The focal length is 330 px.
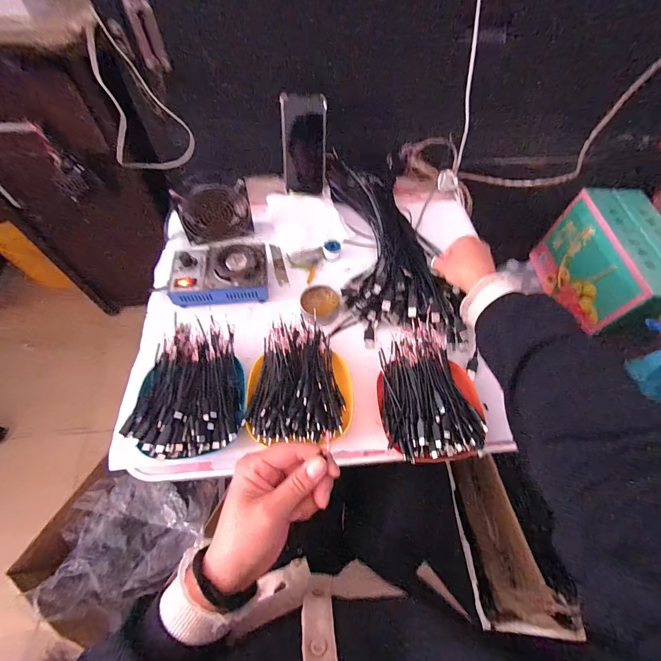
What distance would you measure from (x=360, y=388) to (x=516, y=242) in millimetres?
791

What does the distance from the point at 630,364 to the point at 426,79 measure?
0.65m

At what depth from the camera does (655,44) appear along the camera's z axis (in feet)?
1.85

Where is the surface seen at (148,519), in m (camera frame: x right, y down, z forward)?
(-0.342, 0.354, 0.611)

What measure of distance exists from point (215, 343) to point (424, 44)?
2.069ft

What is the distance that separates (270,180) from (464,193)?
0.41 metres

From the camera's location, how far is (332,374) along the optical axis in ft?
1.48

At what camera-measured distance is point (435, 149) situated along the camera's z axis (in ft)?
2.21

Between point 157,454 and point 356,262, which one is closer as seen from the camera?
point 157,454

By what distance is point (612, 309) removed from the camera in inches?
28.43

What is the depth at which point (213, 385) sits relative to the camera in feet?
1.37

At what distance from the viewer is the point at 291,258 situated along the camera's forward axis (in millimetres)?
591

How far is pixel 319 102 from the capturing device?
568mm

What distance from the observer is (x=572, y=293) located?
82.8cm

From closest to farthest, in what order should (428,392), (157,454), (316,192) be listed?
(157,454) → (428,392) → (316,192)

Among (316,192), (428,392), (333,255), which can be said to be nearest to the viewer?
(428,392)

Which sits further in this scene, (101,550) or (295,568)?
(101,550)

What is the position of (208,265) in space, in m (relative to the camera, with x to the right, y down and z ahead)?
(-0.194, -0.104, 0.518)

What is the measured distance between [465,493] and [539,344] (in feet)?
1.53

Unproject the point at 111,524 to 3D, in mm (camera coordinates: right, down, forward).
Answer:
(-433, 383, 644)

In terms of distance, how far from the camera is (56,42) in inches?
18.65

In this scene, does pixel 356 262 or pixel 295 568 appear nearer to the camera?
pixel 295 568

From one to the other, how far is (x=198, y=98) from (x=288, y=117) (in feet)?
0.52
